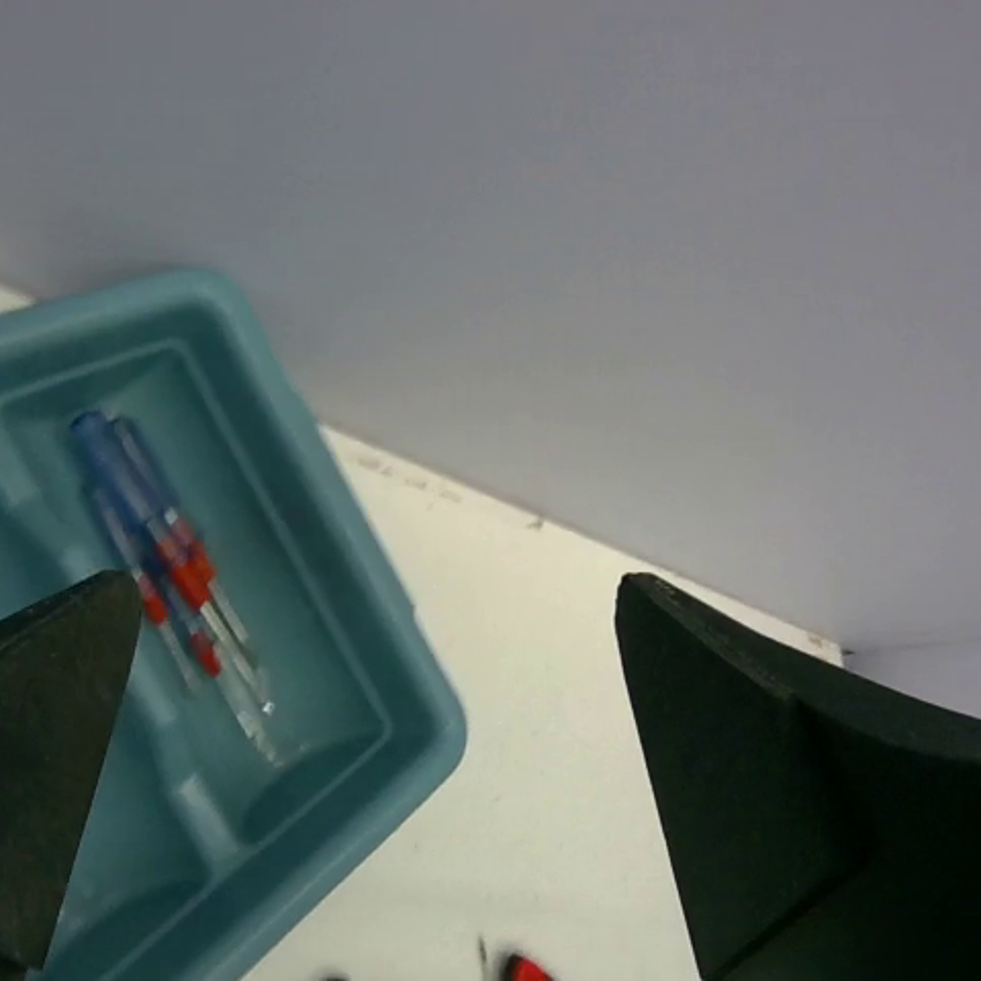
Prompt: Would you be wrong to say the teal tray at <217, 843> is in neither the centre nor the right of the picture?
Response: No

Prompt: If the image is split into two equal columns numbered 0 and 1 from the left, which holds the teal tray at <217, 843>, column 1 or column 0?
Response: Column 0

